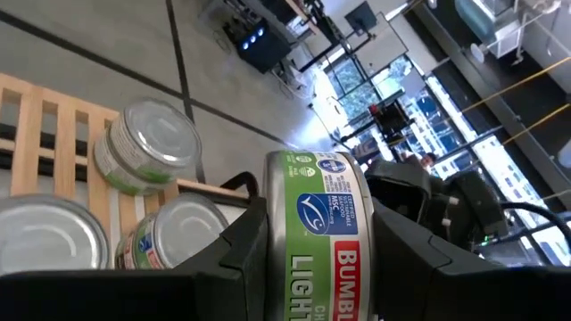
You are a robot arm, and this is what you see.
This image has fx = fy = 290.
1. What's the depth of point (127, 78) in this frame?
Roughly 184.5 cm.
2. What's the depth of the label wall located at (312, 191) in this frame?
Roughly 9.4 cm.
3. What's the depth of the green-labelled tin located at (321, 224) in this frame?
Roughly 8.8 cm.
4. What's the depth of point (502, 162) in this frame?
Roughly 366.6 cm.
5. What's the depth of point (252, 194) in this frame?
Roughly 79.7 cm.
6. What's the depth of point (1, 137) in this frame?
Roughly 25.5 cm.
